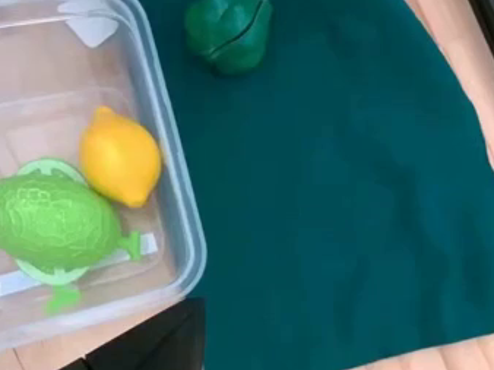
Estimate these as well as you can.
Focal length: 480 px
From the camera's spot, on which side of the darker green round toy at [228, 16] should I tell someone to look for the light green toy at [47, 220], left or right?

Left.

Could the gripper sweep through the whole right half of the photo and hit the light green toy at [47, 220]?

No.

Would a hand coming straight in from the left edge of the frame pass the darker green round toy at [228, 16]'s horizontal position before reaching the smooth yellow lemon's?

No.

